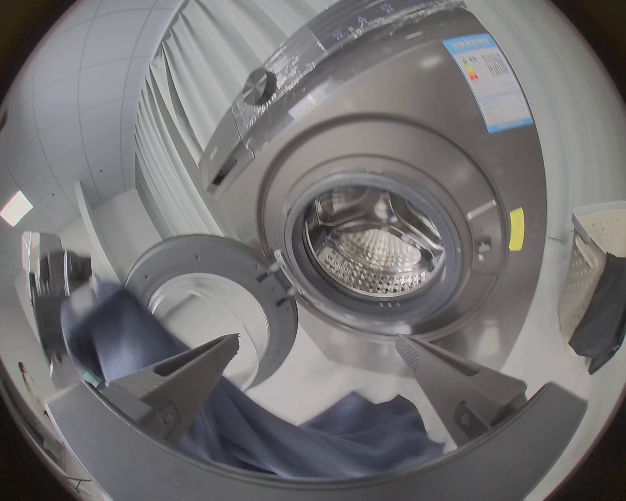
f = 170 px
From the viewpoint of this photo, the spot at pixel x=361, y=107 is 156 mm away.
From the viewpoint of this photo, the spot at pixel x=256, y=283 is 361 mm away.
From the viewpoint of this photo, the spot at pixel x=339, y=245 is 666 mm away.
From the viewpoint of this photo, the spot at pixel x=332, y=275 is 445 mm away.
From the viewpoint of this photo, the spot at pixel x=239, y=165 is 291 mm away.
From the viewpoint of this photo, the spot at pixel x=315, y=348 is 719 mm away.
The range from the camera to the spot at pixel x=235, y=115 is 233 mm.
The straight-line distance between the spot at pixel x=239, y=165 and the spot at pixel x=339, y=245 is 471 mm.
